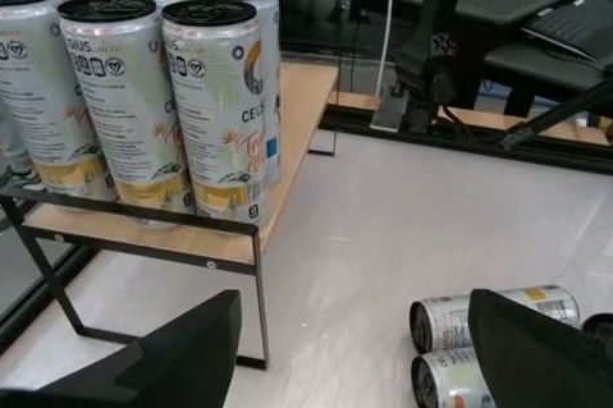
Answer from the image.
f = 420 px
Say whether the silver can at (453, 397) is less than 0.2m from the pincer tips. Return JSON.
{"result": false}
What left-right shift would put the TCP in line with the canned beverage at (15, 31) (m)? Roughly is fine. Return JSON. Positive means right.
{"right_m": -0.19}
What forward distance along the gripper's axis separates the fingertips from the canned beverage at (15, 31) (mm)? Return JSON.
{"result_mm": 171}
